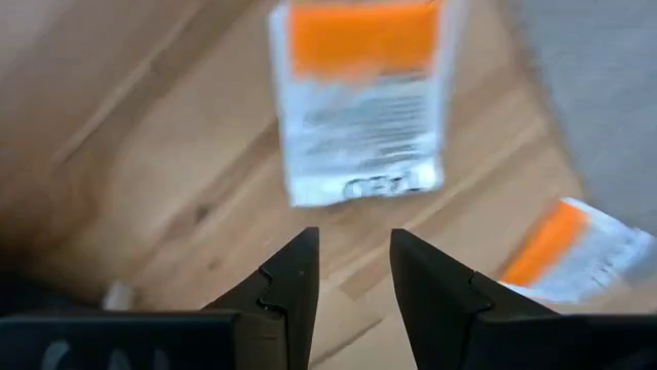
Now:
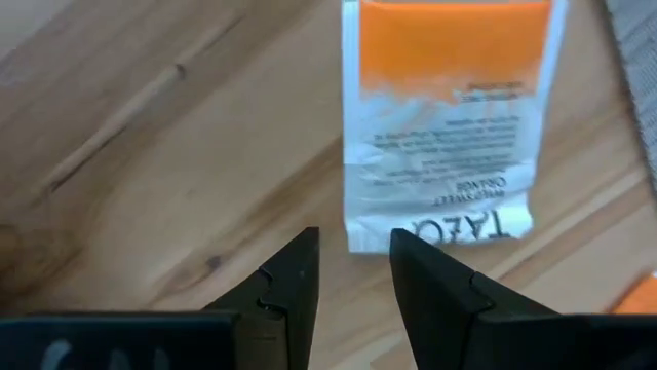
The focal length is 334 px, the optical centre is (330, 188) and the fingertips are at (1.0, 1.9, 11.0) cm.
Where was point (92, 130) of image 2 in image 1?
[88, 115]
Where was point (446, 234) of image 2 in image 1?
[374, 189]
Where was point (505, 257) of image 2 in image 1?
[424, 207]
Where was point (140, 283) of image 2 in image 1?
[145, 230]
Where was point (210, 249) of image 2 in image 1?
[198, 201]
